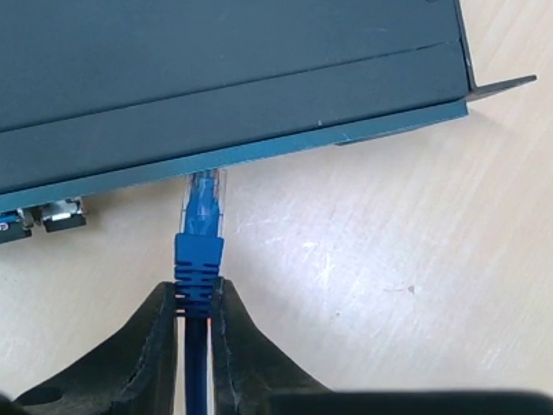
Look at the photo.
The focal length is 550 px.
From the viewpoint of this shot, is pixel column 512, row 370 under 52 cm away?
yes
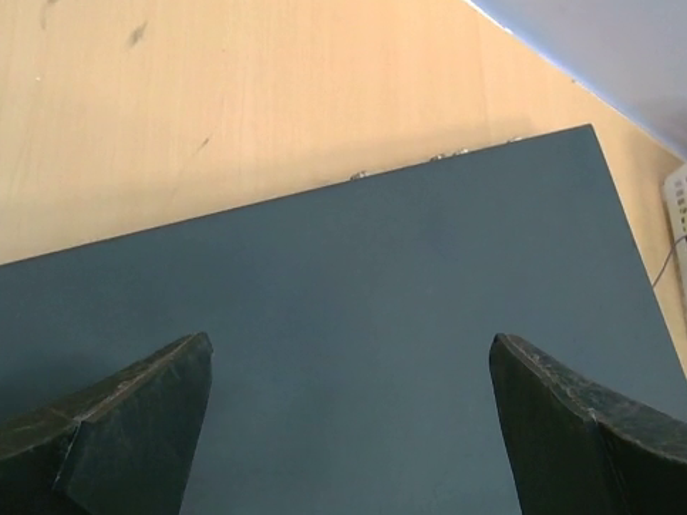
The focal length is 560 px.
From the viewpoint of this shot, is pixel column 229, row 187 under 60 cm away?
yes
